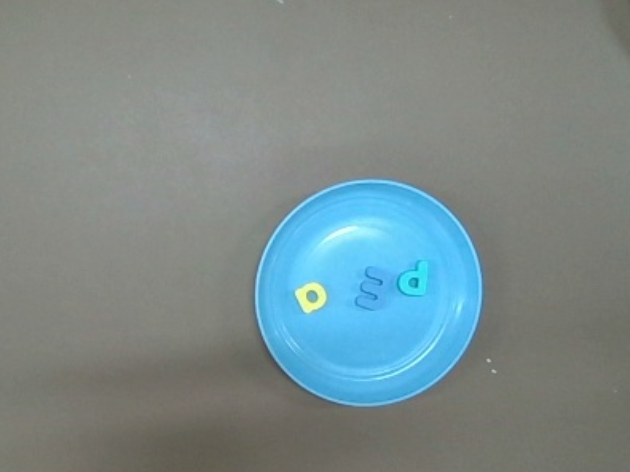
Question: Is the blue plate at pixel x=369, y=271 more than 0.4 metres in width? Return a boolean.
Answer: false

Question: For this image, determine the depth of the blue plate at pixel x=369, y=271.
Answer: around 21.5 inches

